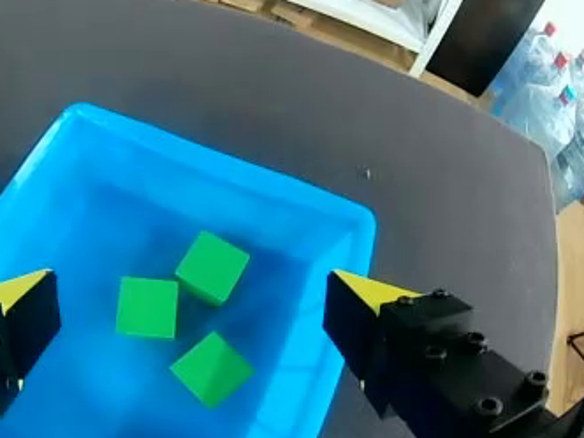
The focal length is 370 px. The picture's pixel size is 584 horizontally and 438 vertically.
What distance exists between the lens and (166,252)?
0.215 m

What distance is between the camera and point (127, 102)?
0.831 ft

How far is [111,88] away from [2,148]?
0.101 metres

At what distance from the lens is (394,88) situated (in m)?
0.327

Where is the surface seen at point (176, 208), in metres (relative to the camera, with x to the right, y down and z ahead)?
(-0.069, -0.006, 0.218)

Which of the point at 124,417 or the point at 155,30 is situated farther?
the point at 155,30

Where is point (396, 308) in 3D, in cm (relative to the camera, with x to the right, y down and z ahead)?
(2.6, 2.2, 8.7)

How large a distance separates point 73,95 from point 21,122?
48mm

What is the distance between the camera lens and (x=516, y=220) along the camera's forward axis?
30.4 centimetres

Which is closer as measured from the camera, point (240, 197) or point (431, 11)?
point (240, 197)

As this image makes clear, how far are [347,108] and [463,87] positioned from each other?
1476 mm

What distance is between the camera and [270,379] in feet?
0.660

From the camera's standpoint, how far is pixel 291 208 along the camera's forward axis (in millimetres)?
185

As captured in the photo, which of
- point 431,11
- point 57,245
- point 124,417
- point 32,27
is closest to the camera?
point 124,417

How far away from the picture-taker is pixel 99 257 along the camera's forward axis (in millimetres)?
202

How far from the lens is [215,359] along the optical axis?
0.554ft

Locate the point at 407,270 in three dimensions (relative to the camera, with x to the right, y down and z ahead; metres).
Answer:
(0.083, 0.038, 0.257)

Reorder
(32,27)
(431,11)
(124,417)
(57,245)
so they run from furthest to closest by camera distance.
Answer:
1. (431,11)
2. (32,27)
3. (57,245)
4. (124,417)

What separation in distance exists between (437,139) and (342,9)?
1.219 m

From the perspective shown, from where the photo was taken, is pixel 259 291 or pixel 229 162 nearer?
pixel 229 162

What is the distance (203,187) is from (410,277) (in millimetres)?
159

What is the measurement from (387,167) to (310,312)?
0.139 m

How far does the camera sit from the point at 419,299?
0.297 feet
